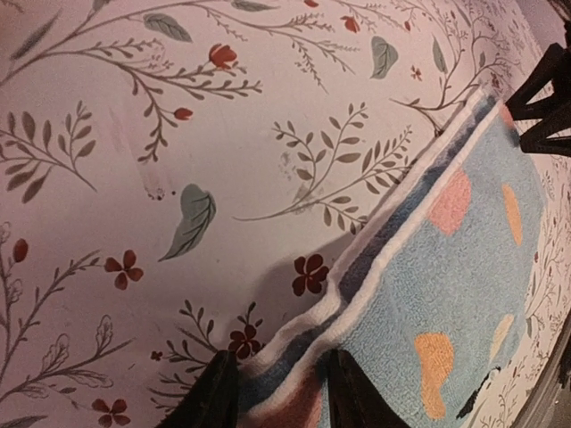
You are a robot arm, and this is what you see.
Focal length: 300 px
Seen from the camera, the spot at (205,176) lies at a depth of 10.3cm.
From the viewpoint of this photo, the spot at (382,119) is 13.9cm away.
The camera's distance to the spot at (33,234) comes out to 7.7cm.
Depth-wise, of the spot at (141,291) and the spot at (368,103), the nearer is the spot at (141,291).
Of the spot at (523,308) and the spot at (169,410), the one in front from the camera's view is the spot at (169,410).
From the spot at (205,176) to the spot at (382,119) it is 9.0cm.
